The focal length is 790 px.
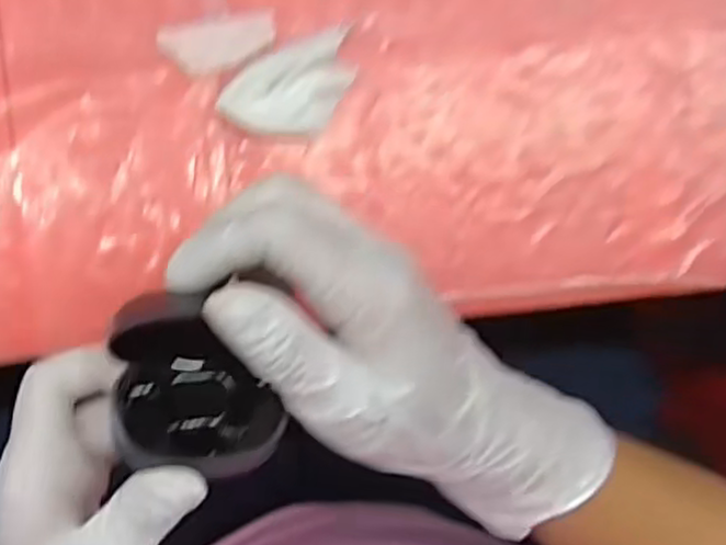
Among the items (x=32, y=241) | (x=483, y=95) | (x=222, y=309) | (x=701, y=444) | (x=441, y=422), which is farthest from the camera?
(x=701, y=444)

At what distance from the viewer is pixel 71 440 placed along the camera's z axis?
25.5 cm

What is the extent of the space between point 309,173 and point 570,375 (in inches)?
15.34

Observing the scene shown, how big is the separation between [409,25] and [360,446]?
0.606 feet

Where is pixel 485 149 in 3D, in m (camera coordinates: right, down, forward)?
(0.048, -0.050, 0.358)

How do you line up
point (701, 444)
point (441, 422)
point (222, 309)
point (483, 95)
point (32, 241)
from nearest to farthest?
1. point (222, 309)
2. point (441, 422)
3. point (32, 241)
4. point (483, 95)
5. point (701, 444)

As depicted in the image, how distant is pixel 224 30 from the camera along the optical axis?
33.8 cm

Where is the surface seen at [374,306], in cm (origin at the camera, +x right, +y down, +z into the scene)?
(0.2, 1.1, 24.4)

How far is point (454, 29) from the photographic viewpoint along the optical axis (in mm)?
356

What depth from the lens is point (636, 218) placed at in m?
0.37

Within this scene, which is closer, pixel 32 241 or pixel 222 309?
pixel 222 309

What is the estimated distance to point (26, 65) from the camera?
12.68 inches

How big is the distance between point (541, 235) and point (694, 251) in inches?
2.55

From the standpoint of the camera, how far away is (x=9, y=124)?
32.1 centimetres

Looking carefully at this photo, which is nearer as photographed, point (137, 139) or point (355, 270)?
point (355, 270)

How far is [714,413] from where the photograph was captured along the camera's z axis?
31.63 inches

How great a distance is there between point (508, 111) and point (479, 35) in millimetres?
33

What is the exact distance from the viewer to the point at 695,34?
0.38 meters

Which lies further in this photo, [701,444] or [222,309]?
[701,444]

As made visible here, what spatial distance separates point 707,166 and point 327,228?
0.20 metres

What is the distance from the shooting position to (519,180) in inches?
14.23

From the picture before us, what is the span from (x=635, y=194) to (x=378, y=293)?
0.17 m

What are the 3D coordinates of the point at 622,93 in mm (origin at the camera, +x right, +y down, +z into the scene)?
(103, -72, 370)
